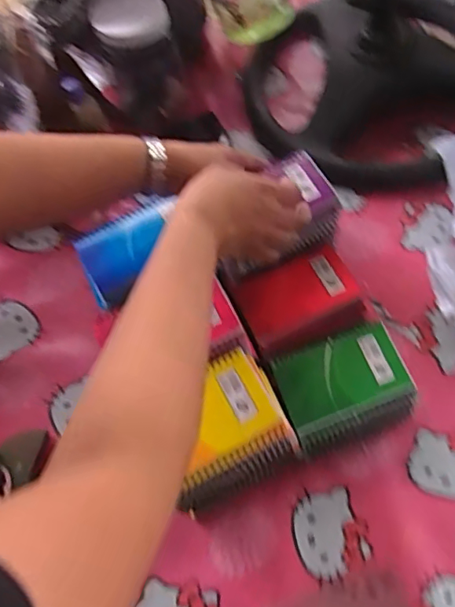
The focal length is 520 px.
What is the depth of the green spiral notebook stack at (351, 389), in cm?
56.6
